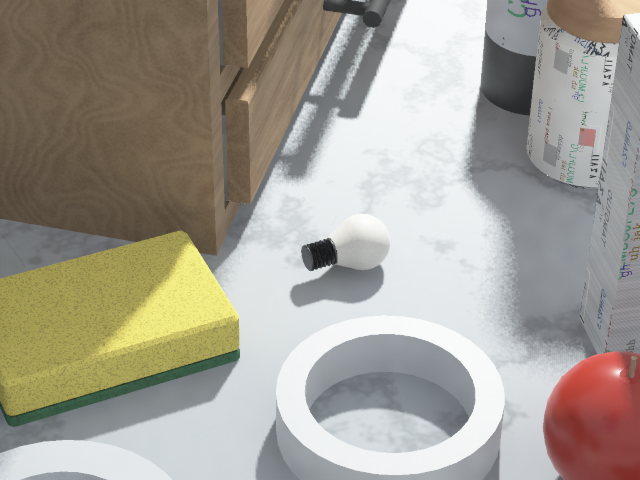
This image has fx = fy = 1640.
Does the bulb at (350, 245) sit beyond the 20 inches mark from the camera?

yes

How much is the distance from the sponge at (110, 326) to the bulb at (350, 245) in inches? Reply in plain English.

A straight line from the sponge at (110, 326) to the bulb at (350, 245) would be 5.2 inches long.

What's the depth of the sponge at (110, 326) in this frame in inches? Reply in plain English.

The range from the camera to the sponge at (110, 326) is 29.7 inches.

How much distance separates the camera from the point at (324, 310) in inches? Reply in plain English.

The point at (324, 310) lies at roughly 31.8 inches from the camera.

Tell me how far into the scene the point at (238, 277) sits, measured from the camera. Answer in inches. Reply in plain English.

The z-distance from the camera to the point at (238, 277) is 32.5 inches.

From this vantage point, how far off is the point at (362, 235) in inches? Reply in plain English.

The depth of the point at (362, 235) is 32.0 inches.

Tell me how far into the scene the point at (189, 144) sits, measured from the camera. Answer in inches. Reply in plain English.

The z-distance from the camera to the point at (189, 144) is 31.5 inches.

Estimate depth: the point at (270, 381). Answer in inches. Reply in plain English.

The camera is separated from the point at (270, 381) by 30.2 inches.

